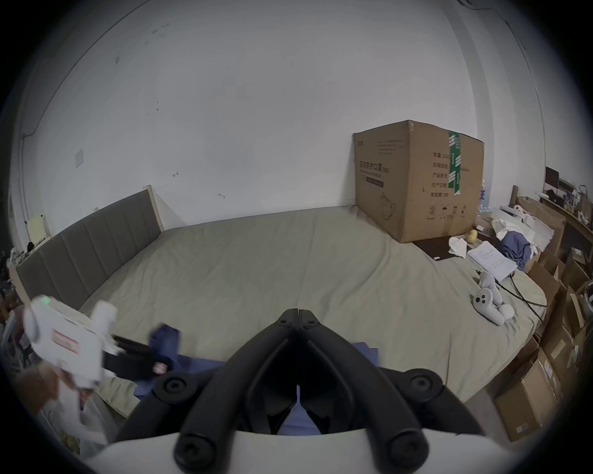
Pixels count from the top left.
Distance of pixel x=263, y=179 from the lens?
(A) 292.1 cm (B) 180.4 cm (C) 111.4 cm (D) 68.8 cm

(C) 111.4 cm

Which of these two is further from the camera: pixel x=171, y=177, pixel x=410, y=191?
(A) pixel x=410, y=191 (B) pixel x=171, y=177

(B) pixel x=171, y=177

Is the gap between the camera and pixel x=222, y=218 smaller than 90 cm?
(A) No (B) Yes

(A) No

